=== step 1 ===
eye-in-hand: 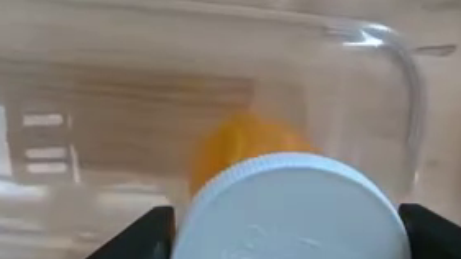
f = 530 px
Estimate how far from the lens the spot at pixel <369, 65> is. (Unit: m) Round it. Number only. 0.18
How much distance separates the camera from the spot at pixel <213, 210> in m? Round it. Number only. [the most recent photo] 0.09
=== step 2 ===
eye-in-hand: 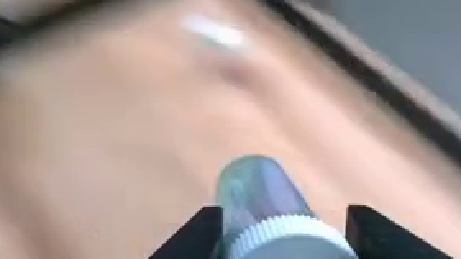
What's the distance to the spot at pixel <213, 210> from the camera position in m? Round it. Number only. 0.10
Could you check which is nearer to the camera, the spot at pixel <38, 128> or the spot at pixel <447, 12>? spot at pixel <38, 128>
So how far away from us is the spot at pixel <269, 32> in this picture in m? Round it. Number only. 0.61
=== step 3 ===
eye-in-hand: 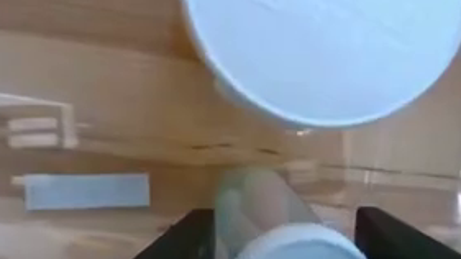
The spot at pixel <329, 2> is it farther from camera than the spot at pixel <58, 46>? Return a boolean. False
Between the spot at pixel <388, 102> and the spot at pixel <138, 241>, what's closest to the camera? spot at pixel <388, 102>
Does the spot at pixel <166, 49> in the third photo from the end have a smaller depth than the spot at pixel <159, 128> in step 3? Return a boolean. False
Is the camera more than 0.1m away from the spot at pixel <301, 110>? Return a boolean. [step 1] True
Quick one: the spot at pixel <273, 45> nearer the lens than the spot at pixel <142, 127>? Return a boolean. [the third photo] True
